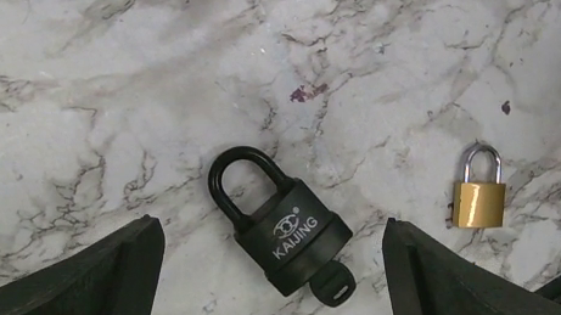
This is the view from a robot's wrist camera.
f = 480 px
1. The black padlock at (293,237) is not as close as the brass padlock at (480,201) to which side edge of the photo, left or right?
right
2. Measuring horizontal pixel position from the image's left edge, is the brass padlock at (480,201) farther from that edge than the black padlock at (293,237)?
yes
